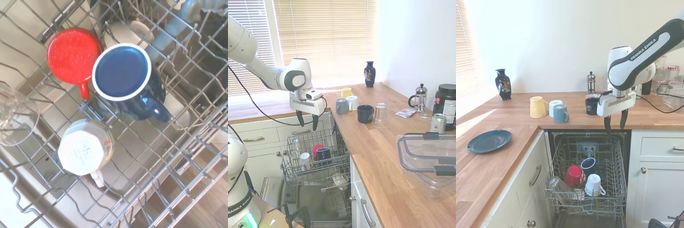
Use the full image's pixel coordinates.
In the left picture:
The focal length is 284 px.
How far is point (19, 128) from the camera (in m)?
0.45
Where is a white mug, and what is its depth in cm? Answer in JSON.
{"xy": [85, 147], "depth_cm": 37.6}
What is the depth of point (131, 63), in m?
0.38
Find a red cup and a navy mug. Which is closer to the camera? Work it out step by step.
Red cup: pixel (72, 55), depth ≈ 41.6 cm
Navy mug: pixel (128, 80), depth ≈ 37.8 cm
Comparison: 37.8 < 41.6
Closer: navy mug
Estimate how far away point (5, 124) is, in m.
0.43
